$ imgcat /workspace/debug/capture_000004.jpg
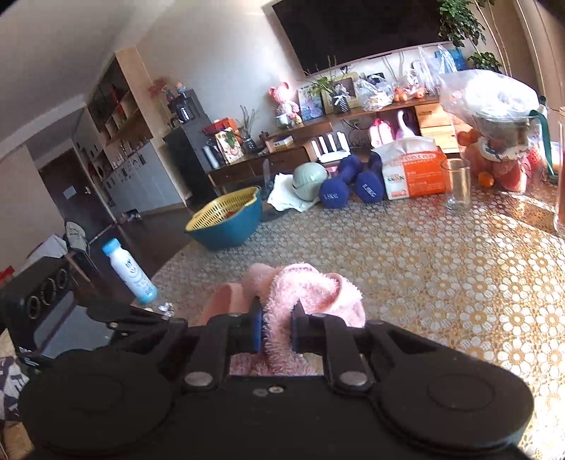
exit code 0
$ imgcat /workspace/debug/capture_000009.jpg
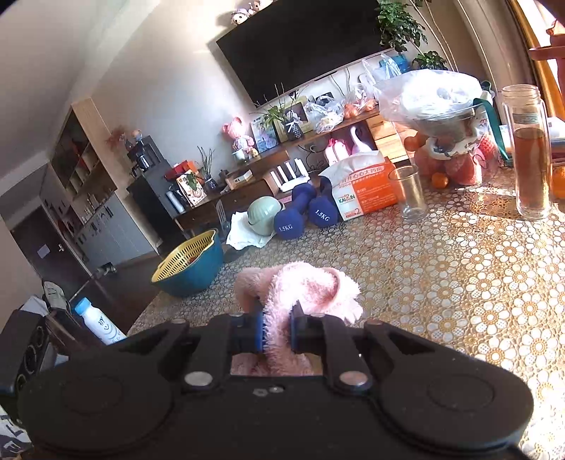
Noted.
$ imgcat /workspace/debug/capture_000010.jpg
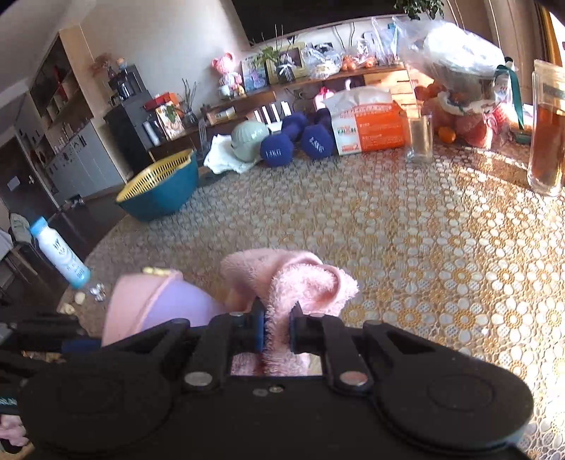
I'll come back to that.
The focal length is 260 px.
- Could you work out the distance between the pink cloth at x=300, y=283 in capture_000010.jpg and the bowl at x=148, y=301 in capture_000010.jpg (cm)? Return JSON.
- {"result_cm": 8.8}
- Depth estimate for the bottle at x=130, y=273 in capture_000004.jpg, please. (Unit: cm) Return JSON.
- {"result_cm": 47.6}
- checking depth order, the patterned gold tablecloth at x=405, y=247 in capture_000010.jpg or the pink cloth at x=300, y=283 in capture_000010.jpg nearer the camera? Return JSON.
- {"result": "pink cloth"}
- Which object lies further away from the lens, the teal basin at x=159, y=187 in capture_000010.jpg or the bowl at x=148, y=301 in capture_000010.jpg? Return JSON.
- {"result": "teal basin"}
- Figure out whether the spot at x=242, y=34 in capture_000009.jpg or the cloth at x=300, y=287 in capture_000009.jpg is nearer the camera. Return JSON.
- {"result": "cloth at x=300, y=287 in capture_000009.jpg"}
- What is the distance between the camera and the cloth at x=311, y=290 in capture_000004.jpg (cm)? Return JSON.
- {"result_cm": 12.5}
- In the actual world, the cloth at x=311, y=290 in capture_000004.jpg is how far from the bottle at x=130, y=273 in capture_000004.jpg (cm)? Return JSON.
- {"result_cm": 47.4}
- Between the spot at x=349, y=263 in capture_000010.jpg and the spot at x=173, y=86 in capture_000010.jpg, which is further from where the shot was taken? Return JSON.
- {"result": "spot at x=173, y=86 in capture_000010.jpg"}
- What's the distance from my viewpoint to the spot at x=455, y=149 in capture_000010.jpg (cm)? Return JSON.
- {"result_cm": 33.7}
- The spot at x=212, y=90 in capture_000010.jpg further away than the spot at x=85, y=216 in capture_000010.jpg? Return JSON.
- {"result": false}
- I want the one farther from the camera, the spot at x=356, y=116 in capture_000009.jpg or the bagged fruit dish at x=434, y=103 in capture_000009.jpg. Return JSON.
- {"result": "spot at x=356, y=116 in capture_000009.jpg"}
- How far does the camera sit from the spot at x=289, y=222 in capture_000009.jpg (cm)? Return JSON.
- {"result_cm": 51.0}
